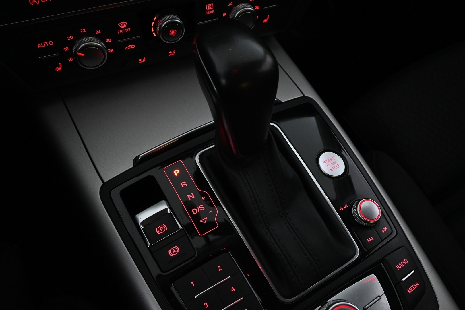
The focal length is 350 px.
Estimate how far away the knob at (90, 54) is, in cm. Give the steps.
Opposite edges: (73, 53), (107, 53)
Real span ~ 3.1 cm
Span in pixels = 107 - 73 = 34 px
Distance = focal length * real span / span in pixels = 350 * 3.1 / 34 = 31.9 cm
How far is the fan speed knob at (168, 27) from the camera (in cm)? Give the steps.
Opposite edges: (155, 29), (184, 29)
Real span ~ 2.8 cm
Span in pixels = 184 - 155 = 29 px
Distance = focal length * real span / span in pixels = 350 * 2.8 / 29 = 33.8 cm
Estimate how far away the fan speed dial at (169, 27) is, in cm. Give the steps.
Opposite edges: (155, 29), (184, 29)
Real span ~ 2.8 cm
Span in pixels = 184 - 155 = 29 px
Distance = focal length * real span / span in pixels = 350 * 2.8 / 29 = 33.8 cm
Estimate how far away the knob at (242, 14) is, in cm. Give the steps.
Opposite edges: (231, 12), (255, 23)
Real span ~ 2.8 cm
Span in pixels = sqrt((255 - 231)**2 + (23 - 12)**2) = 26 px
Distance = focal length * real span / span in pixels = 350 * 2.8 / 26 = 37.7 cm
